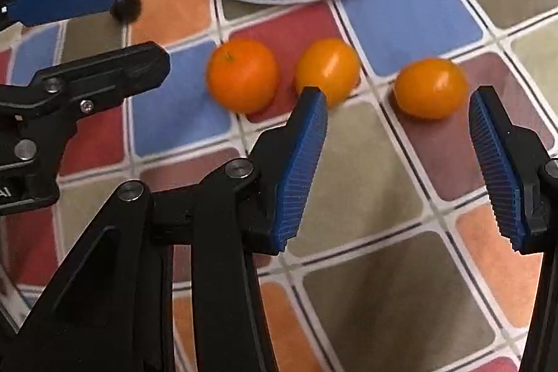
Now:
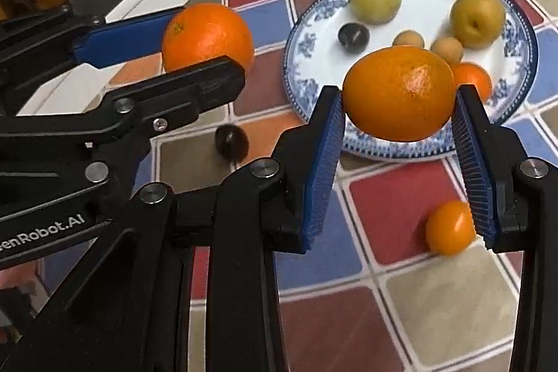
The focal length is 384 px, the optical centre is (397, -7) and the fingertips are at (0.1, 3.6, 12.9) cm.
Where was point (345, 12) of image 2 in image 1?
out of view
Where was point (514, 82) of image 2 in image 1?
out of view
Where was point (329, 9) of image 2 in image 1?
out of view
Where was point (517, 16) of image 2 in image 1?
out of view
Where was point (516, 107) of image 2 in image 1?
out of view
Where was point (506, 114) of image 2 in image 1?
out of view
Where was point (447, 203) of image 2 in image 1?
[319, 39]
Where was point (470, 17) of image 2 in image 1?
out of view
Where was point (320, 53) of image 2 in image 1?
out of view
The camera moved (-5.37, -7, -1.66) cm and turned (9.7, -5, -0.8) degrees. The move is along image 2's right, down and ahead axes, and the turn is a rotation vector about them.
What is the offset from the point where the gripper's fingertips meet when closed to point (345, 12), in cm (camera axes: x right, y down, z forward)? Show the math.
Same point in image 1: out of view, so can't triangulate
Depth ≈ 37.2 cm
Right of the camera = (x - centre x) * depth / focal length = (345 - 397) * 37.2 / 384 = -5.0 cm
Down from the camera = (y - centre y) * depth / focal length = (12 - (-7)) * 37.2 / 384 = 1.8 cm
Offset = (right, down, depth) - fingertips = (-5.0, 1.8, 37.2) - (0.1, 3.6, 12.9) = (-5.1, -1.8, 24.3) cm
Between the fingers? no
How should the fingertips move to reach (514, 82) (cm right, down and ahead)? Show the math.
Same point in image 1: out of view, so can't triangulate
Depth ≈ 28.5 cm
Right of the camera ≈ 9.1 cm
Down from the camera ≈ 6.9 cm
Offset = (right, down, depth) - fingertips = (9.1, 6.9, 28.5) - (0.1, 3.6, 12.9) = (9.0, 3.3, 15.6) cm
Between the fingers? no
